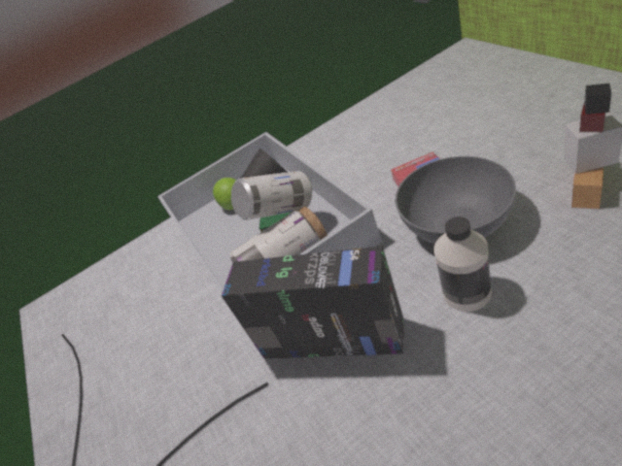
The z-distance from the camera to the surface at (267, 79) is 322.7 centimeters.
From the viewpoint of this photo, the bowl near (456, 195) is 79.7 centimeters away.
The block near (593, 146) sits 67.2 centimeters from the camera.
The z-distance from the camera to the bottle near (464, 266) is 58.7 centimeters.
